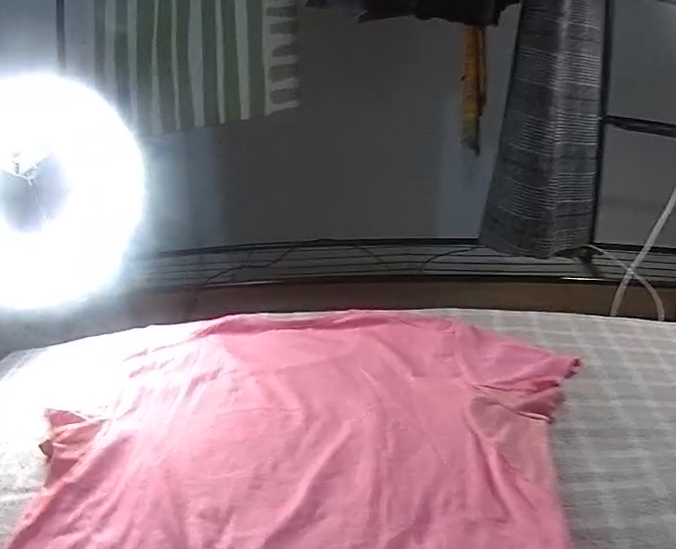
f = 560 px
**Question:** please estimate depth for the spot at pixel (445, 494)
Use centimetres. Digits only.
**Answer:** 39.0

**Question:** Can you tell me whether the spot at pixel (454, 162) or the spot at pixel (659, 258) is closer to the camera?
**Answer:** spot at pixel (659, 258)

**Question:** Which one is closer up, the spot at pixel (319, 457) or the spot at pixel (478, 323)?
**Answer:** spot at pixel (319, 457)

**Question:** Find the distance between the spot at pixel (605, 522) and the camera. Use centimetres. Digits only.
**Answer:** 34.5

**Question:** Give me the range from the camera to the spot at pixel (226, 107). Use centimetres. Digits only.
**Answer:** 95.9

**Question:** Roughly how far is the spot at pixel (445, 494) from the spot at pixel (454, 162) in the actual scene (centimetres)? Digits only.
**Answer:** 132.8

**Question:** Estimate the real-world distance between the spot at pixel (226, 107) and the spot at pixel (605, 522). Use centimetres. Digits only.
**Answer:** 87.1

